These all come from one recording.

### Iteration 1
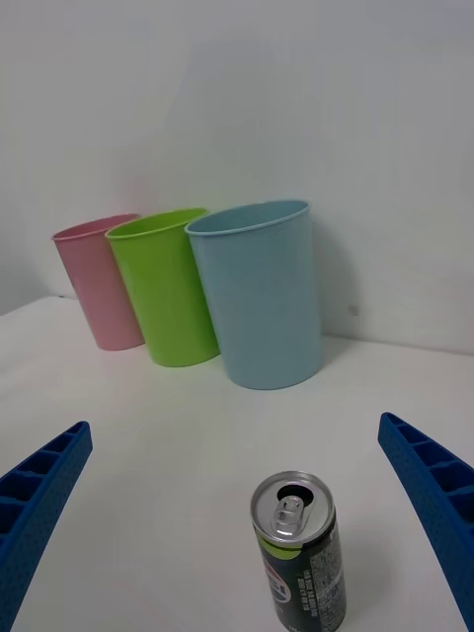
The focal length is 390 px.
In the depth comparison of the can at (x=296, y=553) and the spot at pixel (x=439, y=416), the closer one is the can at (x=296, y=553).
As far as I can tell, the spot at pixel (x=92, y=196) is thirty-two inches from the camera.
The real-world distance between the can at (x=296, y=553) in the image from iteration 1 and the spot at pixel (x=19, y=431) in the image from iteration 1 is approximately nineteen inches.

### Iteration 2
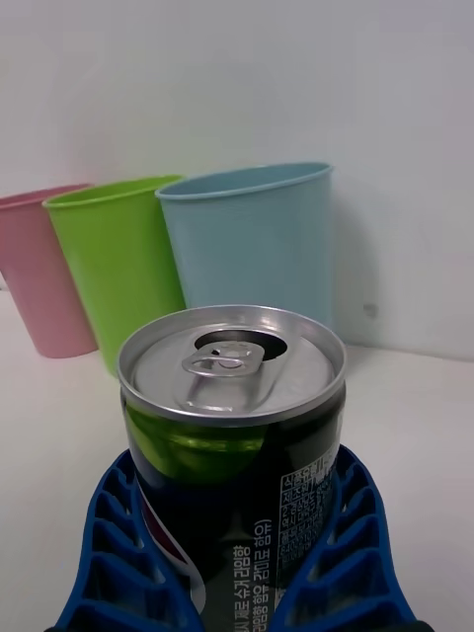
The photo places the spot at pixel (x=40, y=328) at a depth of twenty-one inches.
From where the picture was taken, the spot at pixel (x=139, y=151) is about twenty-one inches away.
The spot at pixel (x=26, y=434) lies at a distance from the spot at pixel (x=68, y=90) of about eighteen inches.
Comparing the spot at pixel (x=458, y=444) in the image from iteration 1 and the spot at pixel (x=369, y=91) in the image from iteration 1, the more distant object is the spot at pixel (x=369, y=91) in the image from iteration 1.
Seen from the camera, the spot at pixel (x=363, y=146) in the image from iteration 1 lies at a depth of nineteen inches.
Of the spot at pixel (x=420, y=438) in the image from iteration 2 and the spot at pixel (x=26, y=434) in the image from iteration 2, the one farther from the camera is the spot at pixel (x=26, y=434) in the image from iteration 2.
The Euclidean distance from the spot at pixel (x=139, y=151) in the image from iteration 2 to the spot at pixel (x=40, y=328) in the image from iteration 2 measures eleven inches.
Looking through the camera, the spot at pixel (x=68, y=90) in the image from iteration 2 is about twenty-one inches away.
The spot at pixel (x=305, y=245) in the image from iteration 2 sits thirteen inches from the camera.
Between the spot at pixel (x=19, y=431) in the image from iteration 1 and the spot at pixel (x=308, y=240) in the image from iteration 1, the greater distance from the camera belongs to the spot at pixel (x=19, y=431) in the image from iteration 1.
